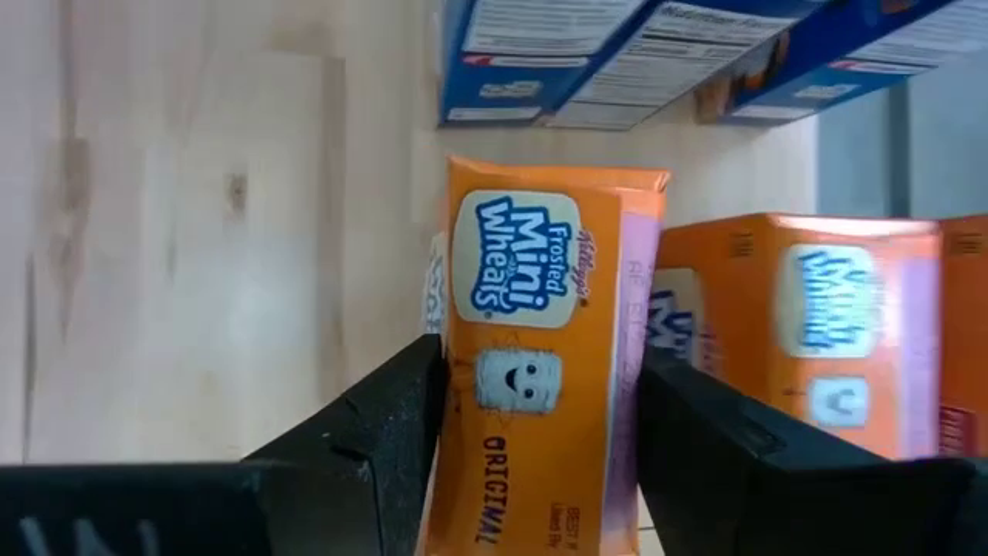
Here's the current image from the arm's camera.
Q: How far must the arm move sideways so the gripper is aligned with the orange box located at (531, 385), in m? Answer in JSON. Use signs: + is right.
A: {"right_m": -0.004}
